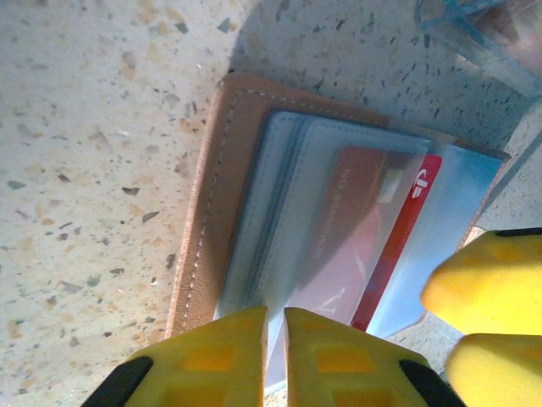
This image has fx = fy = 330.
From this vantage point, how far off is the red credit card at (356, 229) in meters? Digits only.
0.103
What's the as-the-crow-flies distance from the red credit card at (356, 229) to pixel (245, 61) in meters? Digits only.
0.060
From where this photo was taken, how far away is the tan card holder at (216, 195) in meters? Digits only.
0.074
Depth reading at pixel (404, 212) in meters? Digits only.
0.117
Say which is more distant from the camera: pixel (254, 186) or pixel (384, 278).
pixel (384, 278)
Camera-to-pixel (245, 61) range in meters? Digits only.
0.069
